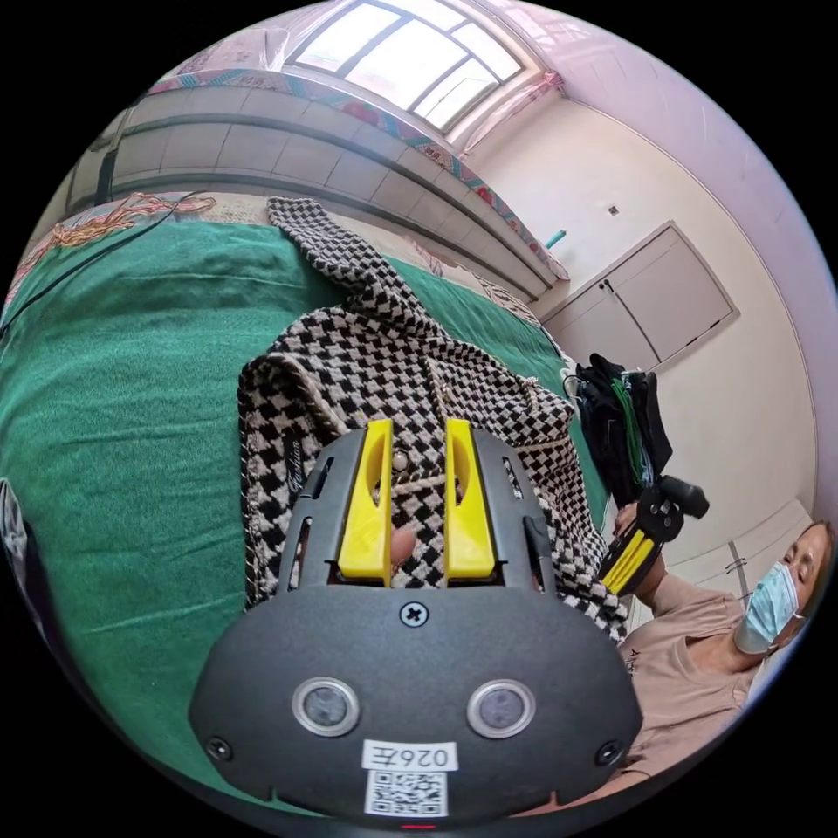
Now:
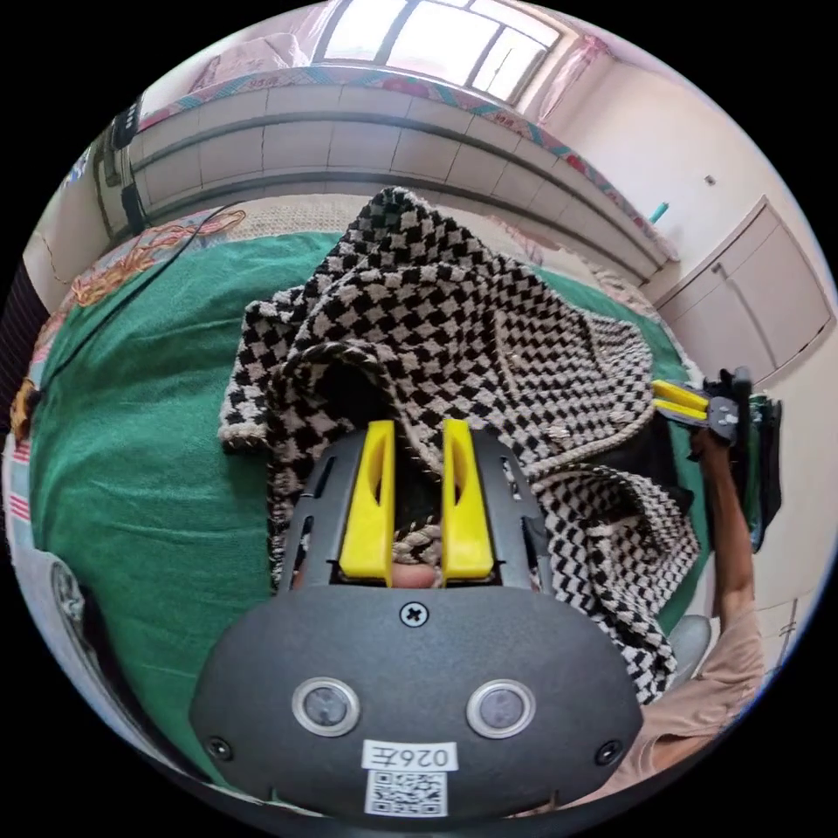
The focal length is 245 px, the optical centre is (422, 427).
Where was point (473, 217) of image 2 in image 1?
[391, 236]
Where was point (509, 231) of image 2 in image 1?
[418, 249]
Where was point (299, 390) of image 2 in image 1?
moved
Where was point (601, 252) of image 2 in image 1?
[495, 272]
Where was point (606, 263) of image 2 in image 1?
[497, 280]
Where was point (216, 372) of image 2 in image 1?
[202, 312]
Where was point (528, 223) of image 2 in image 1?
[434, 245]
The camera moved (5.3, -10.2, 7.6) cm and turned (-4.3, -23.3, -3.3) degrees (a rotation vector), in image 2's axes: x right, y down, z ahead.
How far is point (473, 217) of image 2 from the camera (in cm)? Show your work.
Same point in image 1: (391, 236)
Lens distortion: too large to triangulate
Estimated depth ≈ 43.7 cm
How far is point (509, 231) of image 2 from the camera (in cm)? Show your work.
Same point in image 1: (418, 249)
Lens distortion: too large to triangulate
Estimated depth ≈ 45.0 cm
